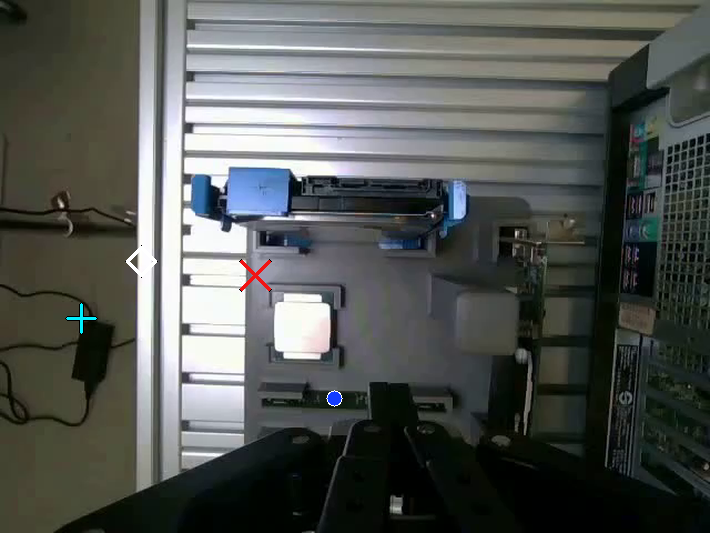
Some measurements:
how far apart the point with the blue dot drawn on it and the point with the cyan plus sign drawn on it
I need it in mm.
1120 millimeters.
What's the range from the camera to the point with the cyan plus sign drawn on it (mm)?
1182 millimeters.
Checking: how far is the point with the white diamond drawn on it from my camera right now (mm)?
348 millimeters.
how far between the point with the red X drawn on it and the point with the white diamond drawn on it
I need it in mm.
95 millimeters.
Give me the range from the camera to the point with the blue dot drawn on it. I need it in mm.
332 millimeters.
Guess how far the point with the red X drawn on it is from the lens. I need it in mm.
338 millimeters.
